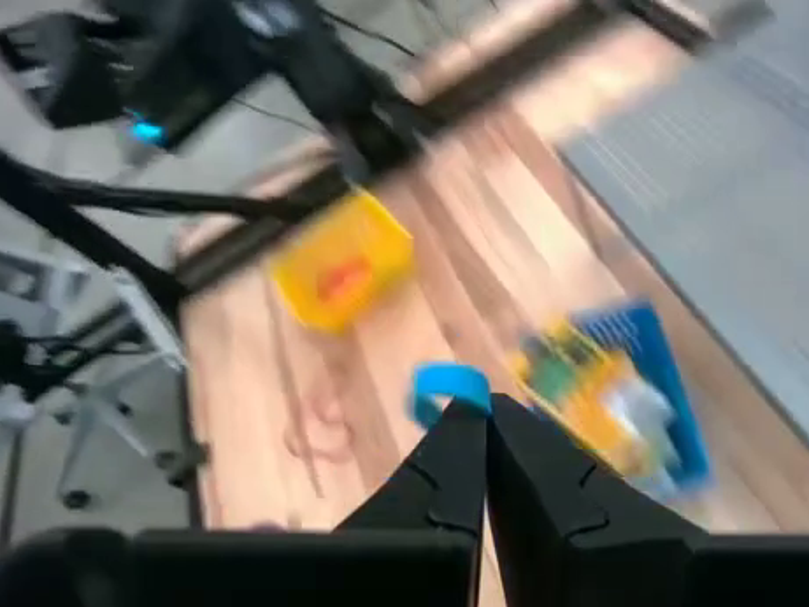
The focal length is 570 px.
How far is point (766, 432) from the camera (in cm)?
43.1
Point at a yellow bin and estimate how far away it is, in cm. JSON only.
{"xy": [344, 260], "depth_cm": 71.2}
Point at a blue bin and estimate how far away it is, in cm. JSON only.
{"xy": [625, 325], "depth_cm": 47.4}
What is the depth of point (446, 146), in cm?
74.6
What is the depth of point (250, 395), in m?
0.668
